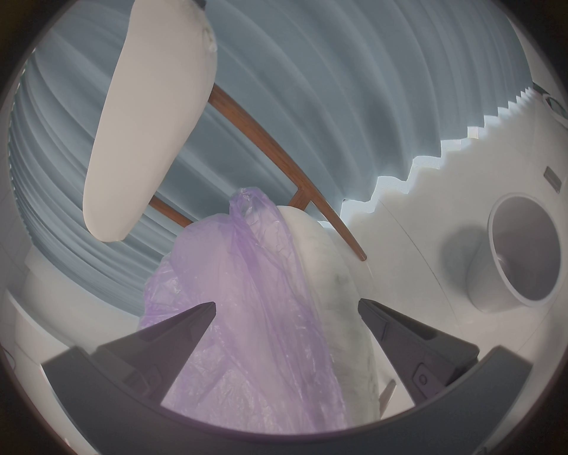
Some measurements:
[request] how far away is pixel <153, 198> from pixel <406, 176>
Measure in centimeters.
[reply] 85.9 cm.
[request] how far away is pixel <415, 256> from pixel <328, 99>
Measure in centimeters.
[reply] 55.2 cm.
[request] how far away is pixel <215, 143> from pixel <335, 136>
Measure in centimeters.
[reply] 37.4 cm.
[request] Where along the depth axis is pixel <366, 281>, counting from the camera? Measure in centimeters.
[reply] 47.4 cm.
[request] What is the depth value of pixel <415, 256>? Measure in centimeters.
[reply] 40.2 cm.
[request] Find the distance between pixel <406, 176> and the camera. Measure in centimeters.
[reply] 51.2 cm.
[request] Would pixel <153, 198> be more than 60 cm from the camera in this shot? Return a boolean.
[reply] False
